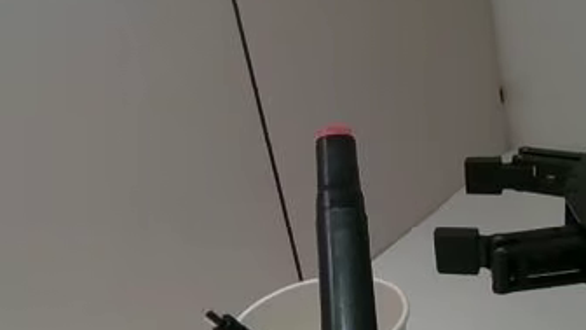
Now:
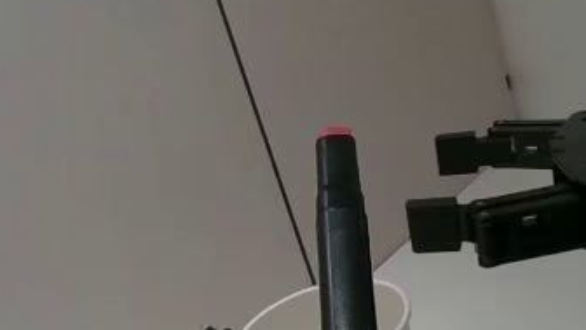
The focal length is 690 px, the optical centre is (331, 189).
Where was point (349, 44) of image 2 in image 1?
[353, 44]
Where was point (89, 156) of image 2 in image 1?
[93, 132]
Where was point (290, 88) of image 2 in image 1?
[293, 82]
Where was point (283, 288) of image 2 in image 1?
[277, 278]
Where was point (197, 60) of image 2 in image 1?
[206, 46]
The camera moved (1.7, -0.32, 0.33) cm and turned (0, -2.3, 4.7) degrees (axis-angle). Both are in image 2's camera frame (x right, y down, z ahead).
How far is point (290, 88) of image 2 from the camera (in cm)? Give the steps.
In image 1: (293, 82)
Lens distortion: small
With the camera's turn undone = (293, 82) rotated by (0, 2.3, -4.7) degrees = (312, 85)
Shift in x = 312 − 290 = 22 px
Pixels from centre = 312 − 331 = -19 px
Depth = (focal length × move right − pixels from centre × move ahead) / shift = (690 × 1.7 − (-19) × 0.33) / 22 = (1173 − (-6.27)) / 22 = 1179.27 / 22 = 53.6 cm
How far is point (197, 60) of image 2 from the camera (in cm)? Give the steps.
In image 1: (206, 46)
Lens distortion: small
With the camera's turn undone = (206, 46) rotated by (0, 2.3, -4.7) degrees = (223, 56)
Shift in x = 223 − 197 = 26 px
Pixels from centre = 223 − 331 = -108 px
Depth = (focal length × move right − pixels from centre × move ahead) / shift = (690 × 1.7 − (-108) × 0.33) / 26 = (1173 − (-35.64)) / 26 = 1208.64 / 26 = 46.5 cm
